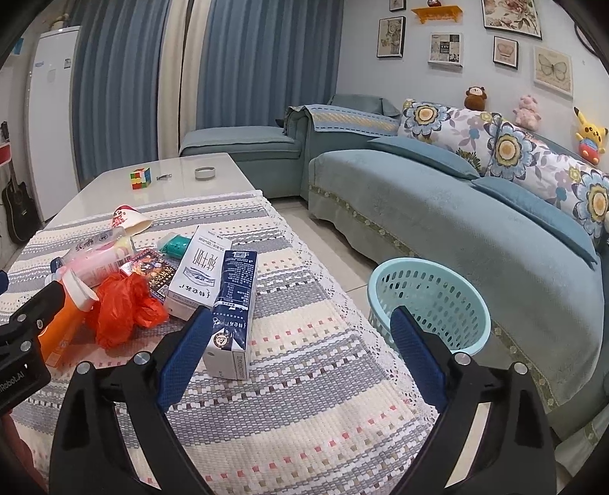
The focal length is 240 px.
What is the depth value of the spot at pixel 380,348? A rough figure will do. Reply in plain English. -> I'd estimate 22 centimeters.
In the actual world, the spot at pixel 281,161 is how far from the spot at pixel 316,389? A rough figure will do. Reply in plain English. -> roughly 133 centimeters
How far do you reckon the spot at pixel 302,142 is from the spot at pixel 326,84? A rough figure will do. Reply in plain English. -> Straight line: 144 centimeters.
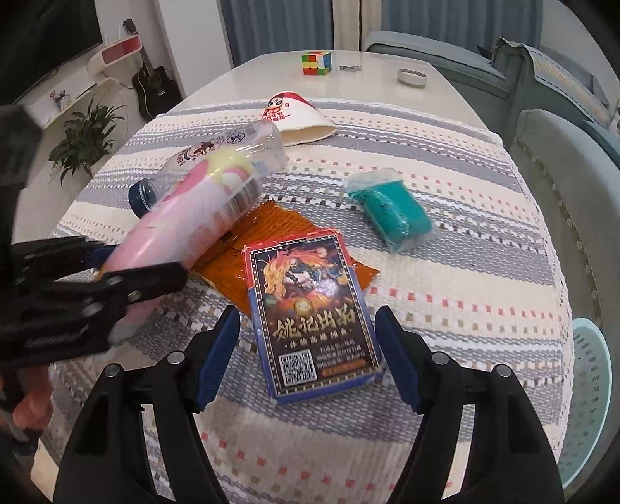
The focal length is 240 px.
What is the depth value of the spot at pixel 217,423? A rough figure will do. Reply in plain English. -> I'd estimate 11 centimeters.
In the actual world, the spot at pixel 217,423 is how far from the spot at pixel 290,132? A rough figure will do. Reply in plain English. -> roughly 26 centimeters
How far do you reckon the spot at pixel 127,160 is from the spot at pixel 298,452? A rough figure will do. Reply in plain English. -> Straight line: 45 centimeters.
